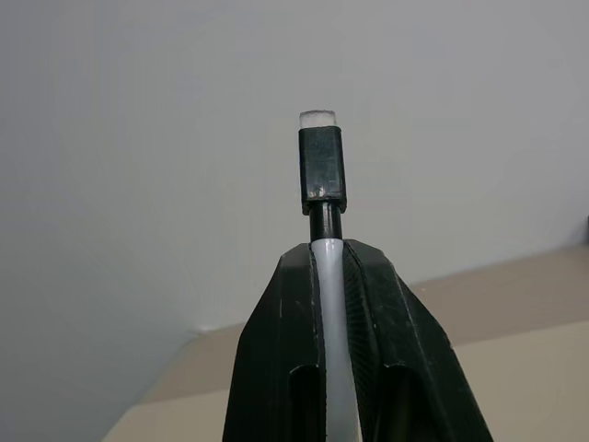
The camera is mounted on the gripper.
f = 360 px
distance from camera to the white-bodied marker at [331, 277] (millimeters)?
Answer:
The depth is 94 millimeters.
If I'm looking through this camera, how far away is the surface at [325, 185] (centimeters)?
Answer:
Roughly 11.0 centimeters from the viewpoint.
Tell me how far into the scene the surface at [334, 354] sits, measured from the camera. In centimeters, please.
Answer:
Somewhere near 8.3 centimeters.
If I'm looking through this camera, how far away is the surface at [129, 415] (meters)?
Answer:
That's 0.439 meters.
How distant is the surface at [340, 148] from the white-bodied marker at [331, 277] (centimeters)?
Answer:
Roughly 4.4 centimeters.
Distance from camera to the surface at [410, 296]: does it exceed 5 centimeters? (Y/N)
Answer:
Y
